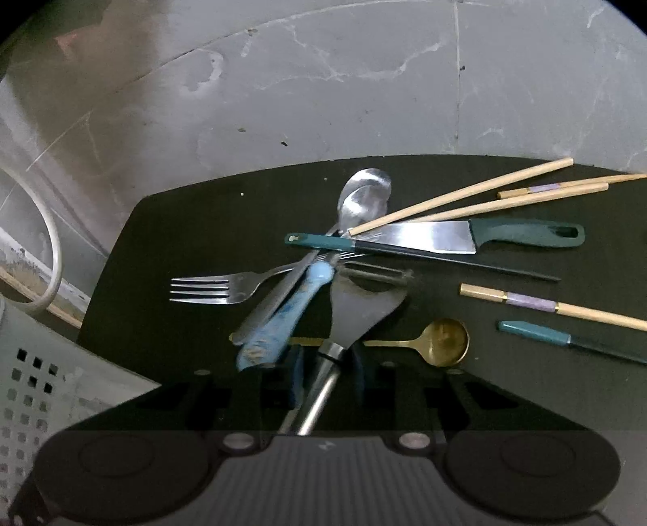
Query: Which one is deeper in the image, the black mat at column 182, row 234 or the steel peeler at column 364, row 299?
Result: black mat
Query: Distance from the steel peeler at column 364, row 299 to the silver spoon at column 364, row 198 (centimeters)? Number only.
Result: 8.4
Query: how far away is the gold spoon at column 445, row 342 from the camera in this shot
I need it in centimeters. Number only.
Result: 16.2
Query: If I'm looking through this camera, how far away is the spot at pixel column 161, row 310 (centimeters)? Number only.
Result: 22.0
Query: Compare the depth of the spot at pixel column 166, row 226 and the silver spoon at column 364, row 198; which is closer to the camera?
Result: silver spoon at column 364, row 198
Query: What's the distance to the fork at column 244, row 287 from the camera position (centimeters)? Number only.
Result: 21.1
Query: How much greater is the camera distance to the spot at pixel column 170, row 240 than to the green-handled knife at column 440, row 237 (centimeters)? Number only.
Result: 6.6
